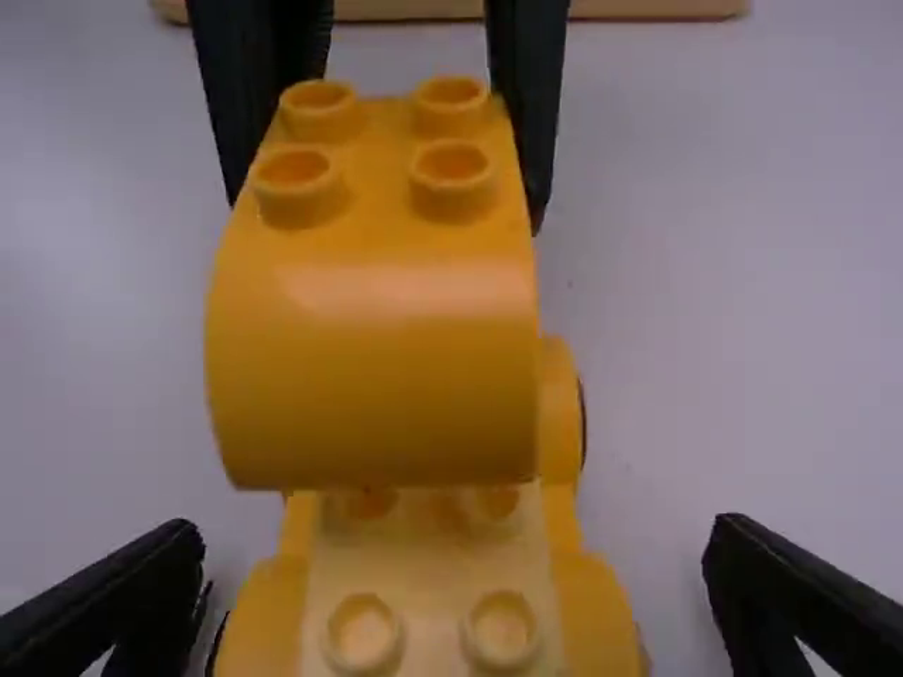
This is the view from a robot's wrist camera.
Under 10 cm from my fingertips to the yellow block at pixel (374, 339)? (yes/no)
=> Yes
